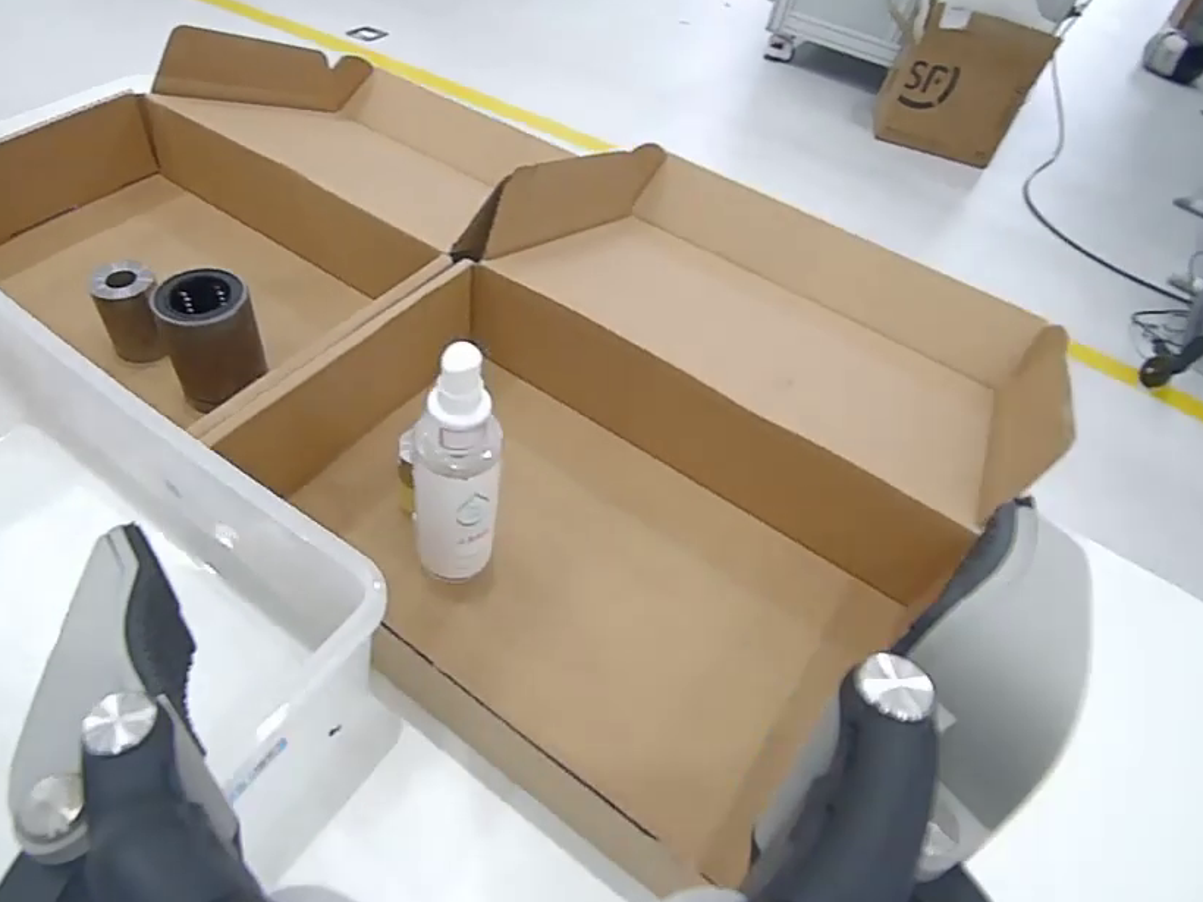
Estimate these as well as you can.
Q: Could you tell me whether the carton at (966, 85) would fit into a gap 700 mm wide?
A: yep
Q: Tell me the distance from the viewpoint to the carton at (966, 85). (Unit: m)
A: 1.926 m or so.
